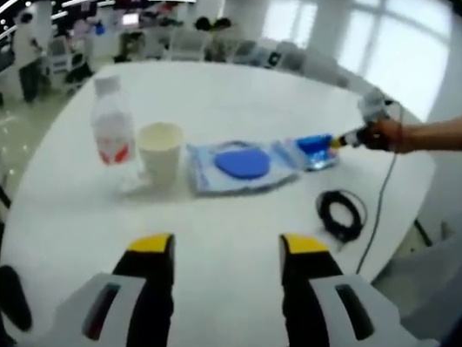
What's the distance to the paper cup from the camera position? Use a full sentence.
The estimated depth of the paper cup from the camera is 24.9 centimetres.
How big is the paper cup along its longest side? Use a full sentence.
The longest measurement of the paper cup is around 9.4 centimetres.
